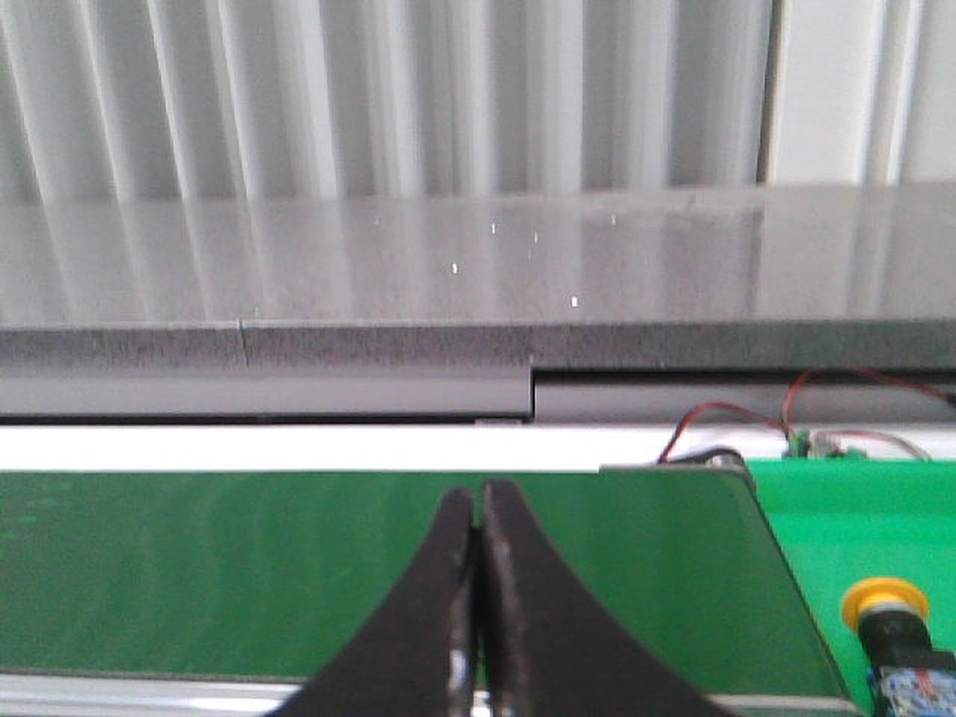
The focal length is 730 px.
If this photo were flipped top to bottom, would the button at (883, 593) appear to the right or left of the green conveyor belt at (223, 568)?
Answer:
right
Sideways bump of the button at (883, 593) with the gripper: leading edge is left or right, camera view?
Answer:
right
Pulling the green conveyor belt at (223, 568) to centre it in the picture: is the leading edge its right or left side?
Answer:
right
